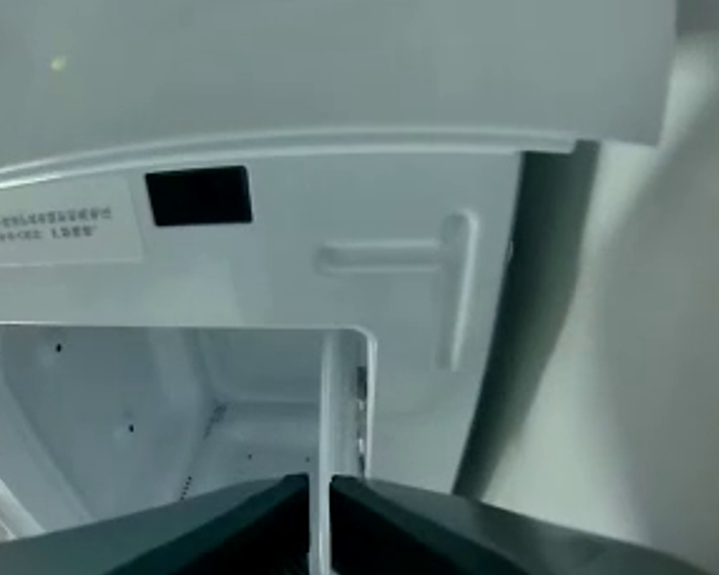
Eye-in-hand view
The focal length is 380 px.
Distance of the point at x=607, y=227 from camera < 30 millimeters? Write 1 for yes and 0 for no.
0
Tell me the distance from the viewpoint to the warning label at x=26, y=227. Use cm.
6.9 centimeters
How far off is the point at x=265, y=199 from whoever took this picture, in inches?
2.7 inches
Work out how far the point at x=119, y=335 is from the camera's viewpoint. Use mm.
273 millimeters
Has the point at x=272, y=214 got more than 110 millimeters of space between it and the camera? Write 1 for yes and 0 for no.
0
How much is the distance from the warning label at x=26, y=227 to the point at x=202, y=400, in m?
0.374 meters
